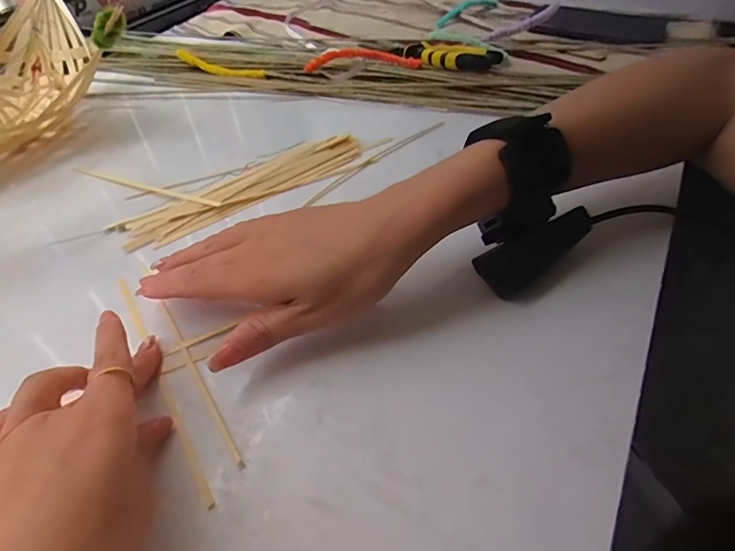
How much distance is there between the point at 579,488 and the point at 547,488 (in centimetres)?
1.3

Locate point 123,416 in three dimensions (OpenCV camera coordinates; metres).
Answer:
(-0.097, 0.056, 0.186)

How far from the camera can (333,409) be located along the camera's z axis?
0.784 ft

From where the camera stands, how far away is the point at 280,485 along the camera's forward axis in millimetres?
211

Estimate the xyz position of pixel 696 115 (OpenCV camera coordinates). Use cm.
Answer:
(18.1, -8.8, 25.9)

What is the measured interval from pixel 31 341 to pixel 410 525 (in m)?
0.244

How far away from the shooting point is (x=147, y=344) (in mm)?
265

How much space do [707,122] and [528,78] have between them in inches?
9.25

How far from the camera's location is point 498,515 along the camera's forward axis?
197mm

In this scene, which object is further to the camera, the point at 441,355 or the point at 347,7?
the point at 347,7

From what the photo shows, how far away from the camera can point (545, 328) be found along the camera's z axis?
0.263 m

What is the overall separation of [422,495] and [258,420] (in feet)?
0.285

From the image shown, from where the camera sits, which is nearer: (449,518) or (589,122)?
(449,518)

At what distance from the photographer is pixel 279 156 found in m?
0.399

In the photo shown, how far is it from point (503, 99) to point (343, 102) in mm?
156

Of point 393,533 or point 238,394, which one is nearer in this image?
point 393,533

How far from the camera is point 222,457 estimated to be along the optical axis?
0.730ft

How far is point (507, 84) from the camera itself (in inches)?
17.84

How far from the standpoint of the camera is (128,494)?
0.564 ft

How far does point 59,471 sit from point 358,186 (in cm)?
27.5

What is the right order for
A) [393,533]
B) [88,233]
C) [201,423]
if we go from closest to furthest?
[393,533], [201,423], [88,233]

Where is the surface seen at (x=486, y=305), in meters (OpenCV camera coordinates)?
(0.071, 0.018, 0.278)

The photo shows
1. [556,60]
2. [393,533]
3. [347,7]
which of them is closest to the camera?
[393,533]
